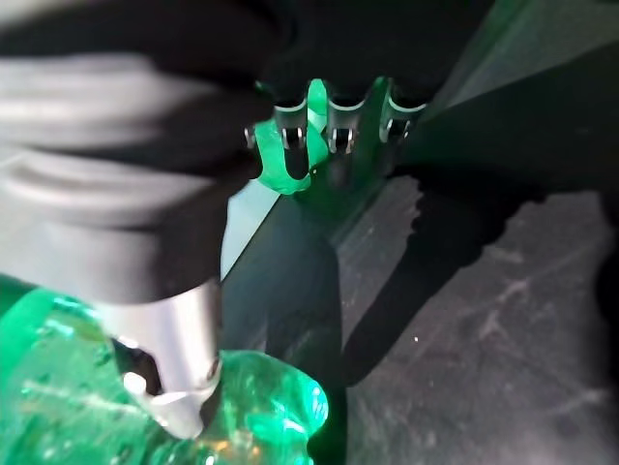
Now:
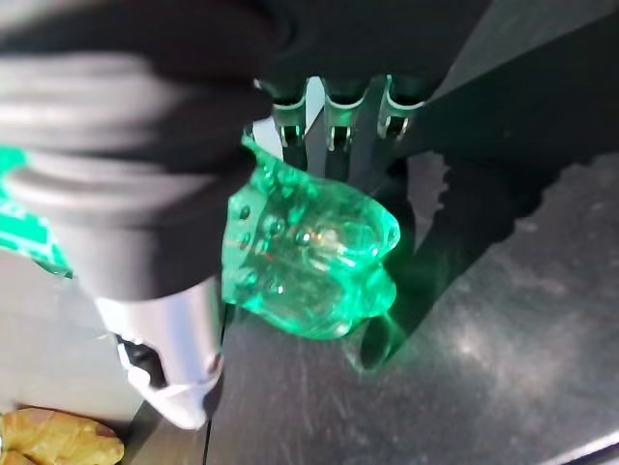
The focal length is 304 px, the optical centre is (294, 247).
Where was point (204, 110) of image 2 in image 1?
on the gripper
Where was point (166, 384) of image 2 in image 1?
on the gripper
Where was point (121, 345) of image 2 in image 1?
on the gripper
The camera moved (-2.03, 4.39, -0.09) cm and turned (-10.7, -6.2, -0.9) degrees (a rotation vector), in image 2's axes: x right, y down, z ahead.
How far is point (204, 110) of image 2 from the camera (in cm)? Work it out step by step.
In image 1: it moves with the camera, so can't triangulate
Estimated depth ≈ 5.0 cm
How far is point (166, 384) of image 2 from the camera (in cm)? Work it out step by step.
In image 1: it moves with the camera, so can't triangulate
Estimated depth ≈ 7.8 cm
